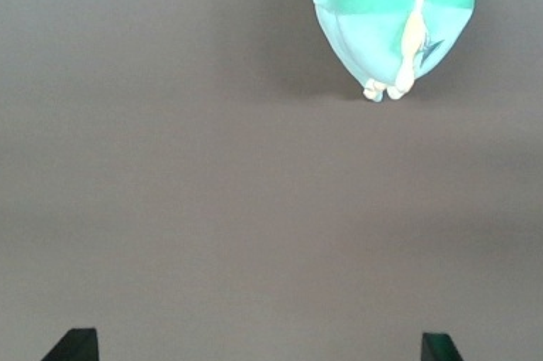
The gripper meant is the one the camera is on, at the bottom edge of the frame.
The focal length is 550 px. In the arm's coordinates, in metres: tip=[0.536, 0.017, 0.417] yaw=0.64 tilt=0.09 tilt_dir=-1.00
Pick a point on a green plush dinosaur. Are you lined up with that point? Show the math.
Green plush dinosaur: pixel (393, 3)
Spot straight below the gripper: (289, 122)
Error right in the picture: about 0.077 m
Error up in the picture: about 0.111 m
Picture right, in the arm's axes = (cos(yaw), sin(yaw)) = (cos(0.64), sin(0.64)) = (0.802, 0.597)
Picture up, in the arm's axes = (-sin(yaw), cos(yaw)) = (-0.597, 0.802)
Move = error right * picture right + error up * picture up = 0.077 * (0.802, 0.597) + 0.111 * (-0.597, 0.802) = (-0.005, 0.135) m
New position = tip + move = (0.536, 0.017) + (-0.005, 0.135) = (0.531, 0.152) m
Length of the move = sqrt((-0.005)^2 + 0.135^2) = 0.135 m
Lined up (within 0.02 m)? 0.135 >= 0.02, so no
